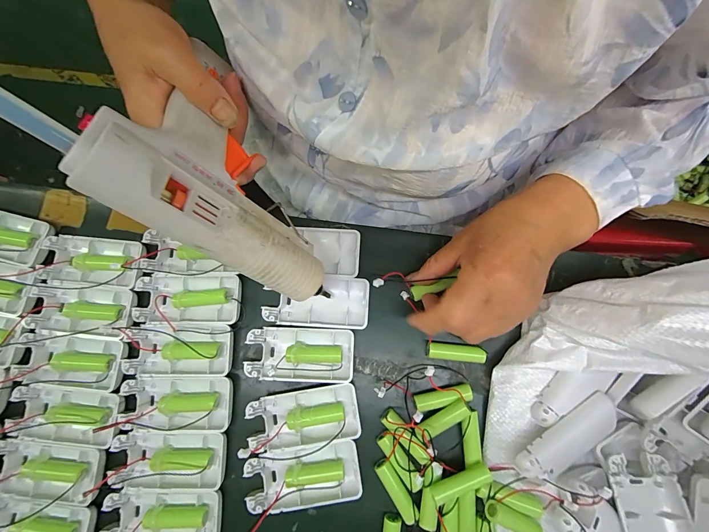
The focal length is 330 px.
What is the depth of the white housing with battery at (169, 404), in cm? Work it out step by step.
Edges: (119, 393), (232, 396)
Real span ~ 9.9 cm
Span in pixels = sqrt((232 - 119)**2 + (396 - 393)**2) = 113 px
Distance from the camera = focal length * real span / span in pixels = 330 * 9.9 / 113 = 28.9 cm
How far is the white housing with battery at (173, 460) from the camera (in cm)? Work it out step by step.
Edges: (112, 448), (226, 450)
Real span ~ 9.7 cm
Span in pixels = sqrt((226 - 112)**2 + (450 - 448)**2) = 114 px
Distance from the camera = focal length * real span / span in pixels = 330 * 9.7 / 114 = 28.1 cm
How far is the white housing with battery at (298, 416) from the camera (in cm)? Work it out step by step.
Edges: (237, 452), (361, 430)
Real span ~ 10.9 cm
Span in pixels = sqrt((361 - 237)**2 + (452 - 430)**2) = 126 px
Distance from the camera = focal length * real span / span in pixels = 330 * 10.9 / 126 = 28.5 cm
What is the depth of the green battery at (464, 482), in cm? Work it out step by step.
Edges: (432, 497), (489, 470)
Real span ~ 5.1 cm
Span in pixels = sqrt((489 - 432)**2 + (497 - 470)**2) = 63 px
Distance from the camera = focal length * real span / span in pixels = 330 * 5.1 / 63 = 26.7 cm
